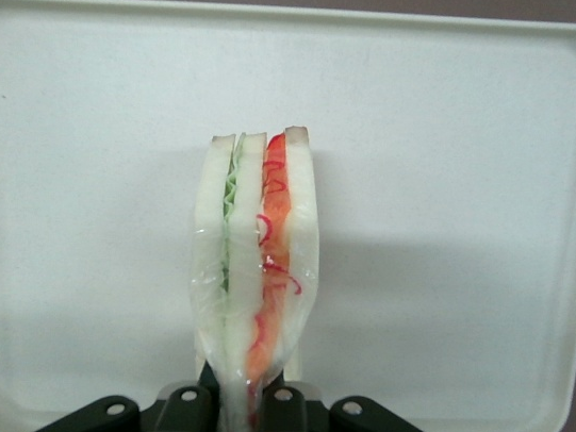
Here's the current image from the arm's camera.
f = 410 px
Q1. Is it the case that the sandwich at x=256, y=280 is closer to the camera than the cream tray at x=470, y=204? Yes or no?
A1. yes

